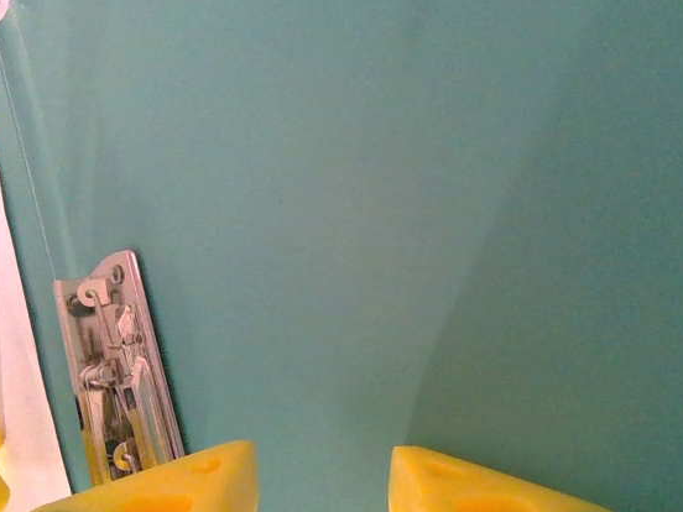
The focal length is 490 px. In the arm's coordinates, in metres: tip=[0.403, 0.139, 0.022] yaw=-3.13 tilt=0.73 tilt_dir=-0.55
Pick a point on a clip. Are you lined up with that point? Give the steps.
Clip: pixel (119, 362)
Spot straight below the gripper: (351, 452)
Gap right in the image ≈ -0.079 m
Gap up in the image ≈ 0.009 m
Image right, in the arm's axes = (cos(yaw), sin(yaw)) = (cos(-3.13), sin(-3.13)) = (-1.000, -0.012)
Image up, in the arm's axes = (-sin(yaw), cos(yaw)) = (0.012, -1.000)
Move = gap right × image right + gap up × image up = -0.079 × (-1.000, -0.012) + 0.009 × (0.012, -1.000) = (0.079, -0.008) m
Goal = tip + move = (0.403, 0.139) + (0.079, -0.008) = (0.482, 0.131) m
Length of the move = √(0.079² + (-0.008)²) = 0.079 m
Lined up (within 0.02 m)? 0.079 ≥ 0.02, so no
